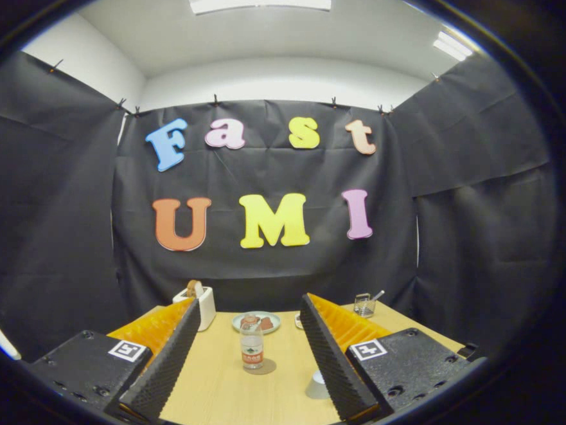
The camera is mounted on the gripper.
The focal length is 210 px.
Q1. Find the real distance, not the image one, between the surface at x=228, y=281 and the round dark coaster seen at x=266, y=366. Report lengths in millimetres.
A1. Roughly 556 mm

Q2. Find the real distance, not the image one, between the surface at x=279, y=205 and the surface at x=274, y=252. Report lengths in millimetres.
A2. Roughly 275 mm

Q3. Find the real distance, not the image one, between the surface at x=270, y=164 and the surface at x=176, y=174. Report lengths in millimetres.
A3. Roughly 528 mm

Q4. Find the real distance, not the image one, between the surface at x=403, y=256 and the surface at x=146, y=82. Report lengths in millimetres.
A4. Roughly 3036 mm

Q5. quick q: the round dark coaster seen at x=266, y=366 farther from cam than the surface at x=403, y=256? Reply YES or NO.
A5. NO

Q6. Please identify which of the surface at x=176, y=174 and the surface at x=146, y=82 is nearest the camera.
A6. The surface at x=176, y=174

